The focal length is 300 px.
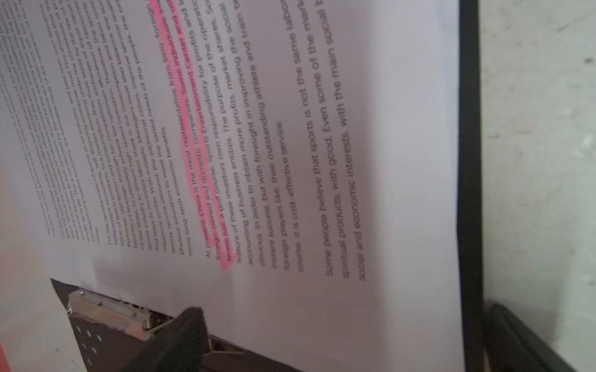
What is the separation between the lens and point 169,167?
14.9cm

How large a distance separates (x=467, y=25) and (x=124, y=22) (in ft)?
0.452

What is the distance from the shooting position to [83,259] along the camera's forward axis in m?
0.231

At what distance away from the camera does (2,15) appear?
188 millimetres

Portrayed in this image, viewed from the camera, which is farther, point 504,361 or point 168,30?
point 168,30

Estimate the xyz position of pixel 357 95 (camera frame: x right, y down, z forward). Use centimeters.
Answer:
(1.9, -2.6, 8.9)

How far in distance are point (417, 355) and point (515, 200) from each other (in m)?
0.064

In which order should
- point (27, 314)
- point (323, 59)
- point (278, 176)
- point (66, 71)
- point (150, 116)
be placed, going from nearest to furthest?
point (323, 59) → point (278, 176) → point (150, 116) → point (66, 71) → point (27, 314)

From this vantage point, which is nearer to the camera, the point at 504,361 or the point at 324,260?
the point at 504,361

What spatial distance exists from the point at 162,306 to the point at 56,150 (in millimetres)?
110

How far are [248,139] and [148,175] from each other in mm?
70

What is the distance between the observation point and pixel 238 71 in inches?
4.36

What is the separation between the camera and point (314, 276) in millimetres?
123

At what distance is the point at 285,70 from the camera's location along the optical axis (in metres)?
0.100

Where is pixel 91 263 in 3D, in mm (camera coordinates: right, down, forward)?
(-134, 47, 226)

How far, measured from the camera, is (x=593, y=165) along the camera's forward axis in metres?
0.064

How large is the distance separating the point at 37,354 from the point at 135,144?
0.327m

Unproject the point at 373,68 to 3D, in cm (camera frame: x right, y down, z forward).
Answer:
(2.2, -3.2, 8.4)

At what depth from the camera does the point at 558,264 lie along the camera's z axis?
0.075 metres

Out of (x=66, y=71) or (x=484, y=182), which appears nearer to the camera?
(x=484, y=182)

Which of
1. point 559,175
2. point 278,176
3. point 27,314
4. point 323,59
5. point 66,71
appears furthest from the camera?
point 27,314

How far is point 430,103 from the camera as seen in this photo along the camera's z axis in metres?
0.078

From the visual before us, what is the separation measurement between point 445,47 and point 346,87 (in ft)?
0.100
